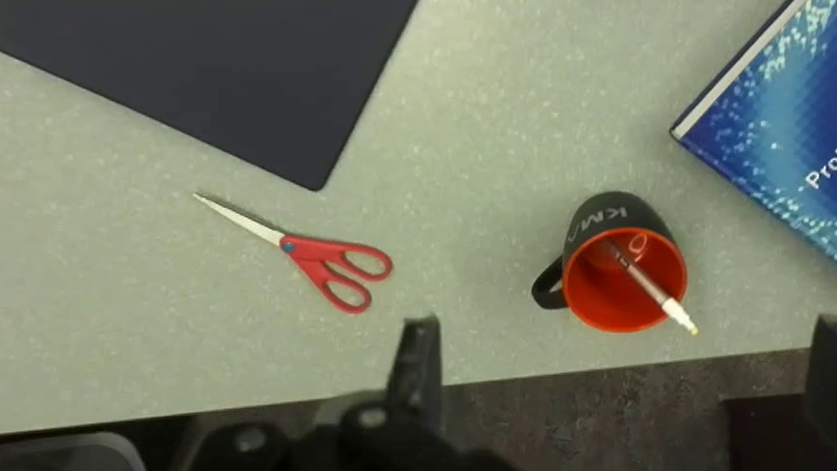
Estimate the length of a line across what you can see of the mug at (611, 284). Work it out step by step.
Real size ≈ 9.7 cm
Edges: (588, 324), (654, 211)
Size in pixels = √((654 - 588)² + (324 - 211)²) = 131 px
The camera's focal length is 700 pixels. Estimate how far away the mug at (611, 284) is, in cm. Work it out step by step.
Distance = focal length · real size / size in pixels = 700 · 9.7 / 131 = 51.8 cm
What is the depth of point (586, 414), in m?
1.653
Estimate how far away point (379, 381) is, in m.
0.670
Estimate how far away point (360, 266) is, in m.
0.607
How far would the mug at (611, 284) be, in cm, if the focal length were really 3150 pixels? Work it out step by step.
Distance = focal length · real size / size in pixels = 3150 · 9.7 / 131 = 233.2 cm
